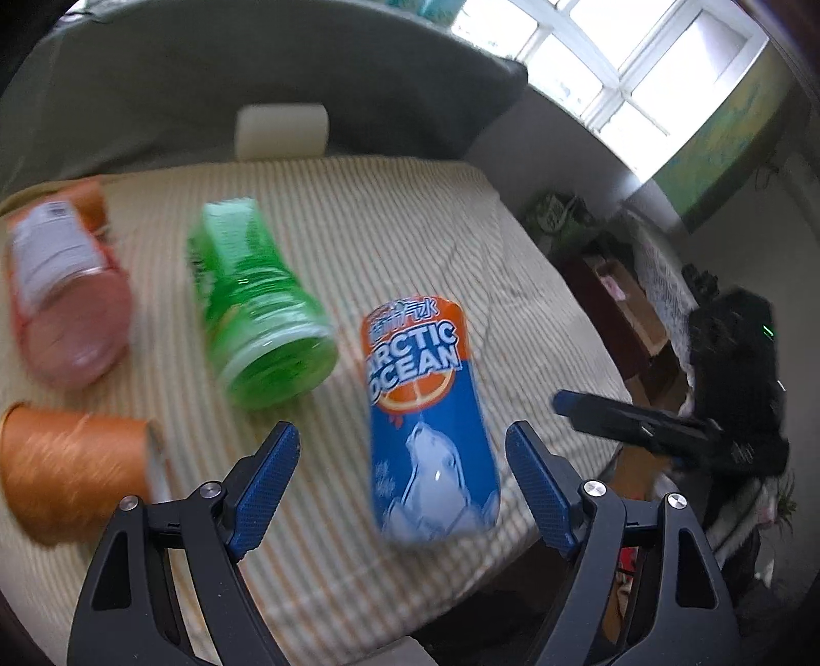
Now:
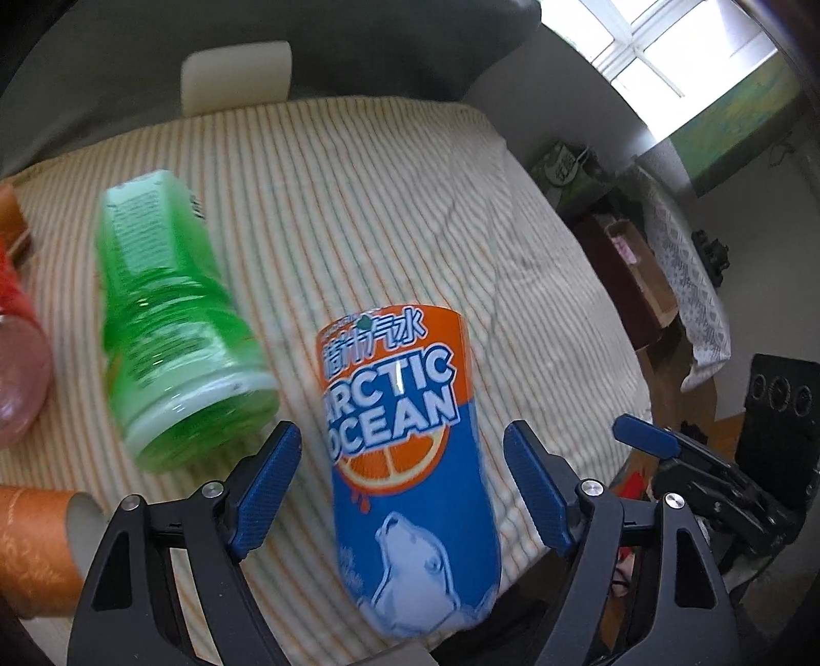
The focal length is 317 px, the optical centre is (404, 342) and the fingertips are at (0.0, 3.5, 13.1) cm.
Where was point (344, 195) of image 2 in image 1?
[371, 235]
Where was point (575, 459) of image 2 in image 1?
[563, 445]
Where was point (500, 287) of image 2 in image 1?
[493, 309]
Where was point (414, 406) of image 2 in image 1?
[432, 354]
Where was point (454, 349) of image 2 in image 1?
[456, 325]
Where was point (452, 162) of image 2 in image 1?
[454, 212]
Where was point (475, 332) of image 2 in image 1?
[473, 339]
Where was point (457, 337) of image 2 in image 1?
[458, 318]
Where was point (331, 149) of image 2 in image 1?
[359, 198]
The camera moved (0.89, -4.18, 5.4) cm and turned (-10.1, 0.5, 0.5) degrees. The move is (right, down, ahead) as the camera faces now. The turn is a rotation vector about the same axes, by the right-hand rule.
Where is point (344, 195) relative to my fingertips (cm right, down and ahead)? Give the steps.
In image 1: (371, 235)
Lens distortion: too large to triangulate
Estimated depth ~ 20.0 cm
Right of the camera ~ -4.2 cm
Down from the camera ~ -10.2 cm
Offset = (right, down, depth) - fingertips = (-4.2, -10.2, 20.0) - (0.0, 3.5, 13.1) = (-4.2, -13.7, 6.9) cm
Between the fingers? no
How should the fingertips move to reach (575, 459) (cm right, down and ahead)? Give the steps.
In image 1: (563, 445)
Lens distortion: significant, but it mostly cancels in the depth
Without the rotation = (563, 445) rotated by (10.1, -0.5, -0.5) degrees = (554, 384)
Shift in y = 384 - 459 = -75 px
Pixels from centre = 384 - 342 = 42 px
Depth = (focal length * move down - pixels from centre * move ahead) / shift = (317 * (-4.18) - 42 * 5.4) / (-75) = (-1325.06 - 226.8) / (-75) = -1551.86 / (-75) = 20.7 cm
Right of the camera ~ 13.2 cm
Down from the camera ~ 9.1 cm
Offset = (right, down, depth) - fingertips = (13.2, 9.1, 20.7) - (0.0, 3.5, 13.1) = (13.2, 5.6, 7.6) cm
Between the fingers? no
